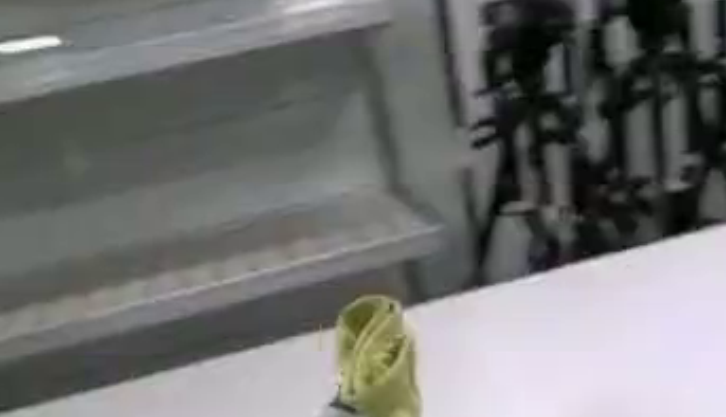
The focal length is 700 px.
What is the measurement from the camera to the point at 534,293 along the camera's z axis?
64.3 centimetres

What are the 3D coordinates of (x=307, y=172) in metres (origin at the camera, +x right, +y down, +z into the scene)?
(-0.114, -0.071, 1.459)

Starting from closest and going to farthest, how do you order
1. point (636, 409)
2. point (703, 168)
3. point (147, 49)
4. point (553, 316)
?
point (636, 409), point (553, 316), point (147, 49), point (703, 168)

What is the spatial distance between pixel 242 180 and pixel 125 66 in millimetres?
468

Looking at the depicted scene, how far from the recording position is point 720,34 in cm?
156.4

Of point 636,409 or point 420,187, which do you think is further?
point 420,187

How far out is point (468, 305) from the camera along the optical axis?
0.646 m

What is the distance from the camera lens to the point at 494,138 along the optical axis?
1.398m

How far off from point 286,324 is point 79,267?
427 millimetres

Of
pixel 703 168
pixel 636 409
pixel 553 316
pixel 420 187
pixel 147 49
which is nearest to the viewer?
pixel 636 409

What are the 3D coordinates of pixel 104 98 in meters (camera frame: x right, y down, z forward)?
(-0.493, -0.207, 1.351)

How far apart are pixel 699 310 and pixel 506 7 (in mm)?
835

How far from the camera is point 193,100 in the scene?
1387mm

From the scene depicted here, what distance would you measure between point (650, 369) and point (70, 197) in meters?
1.185

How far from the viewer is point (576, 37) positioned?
1150 millimetres

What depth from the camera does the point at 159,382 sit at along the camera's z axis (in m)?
0.612

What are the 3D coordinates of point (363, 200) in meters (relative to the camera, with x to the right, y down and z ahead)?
(-0.001, -0.014, 1.405)

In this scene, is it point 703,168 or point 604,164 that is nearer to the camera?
point 604,164

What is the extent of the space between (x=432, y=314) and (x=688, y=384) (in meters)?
0.249

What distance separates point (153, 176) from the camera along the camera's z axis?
1.394 m

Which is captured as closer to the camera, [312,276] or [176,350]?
[312,276]

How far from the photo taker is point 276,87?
1417 millimetres

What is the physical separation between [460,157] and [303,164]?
50.9 cm
